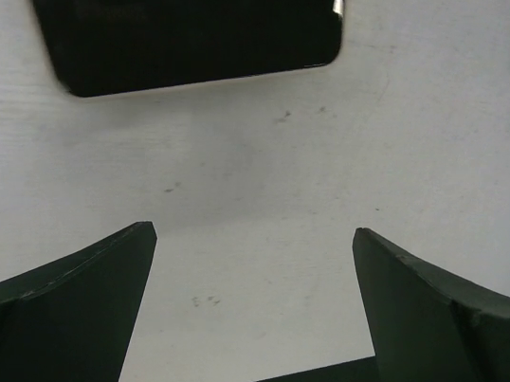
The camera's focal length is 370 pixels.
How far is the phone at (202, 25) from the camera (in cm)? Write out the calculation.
True span ≈ 14.3 cm
Opposite edges: (40, 25), (342, 25)
Apparent span = 342 - 40 = 302 px
Distance = focal length × true span / apparent span = 370 × 14.3 / 302 = 17.5 cm
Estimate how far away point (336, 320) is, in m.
0.35
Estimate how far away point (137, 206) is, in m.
0.22
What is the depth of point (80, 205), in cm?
20.7
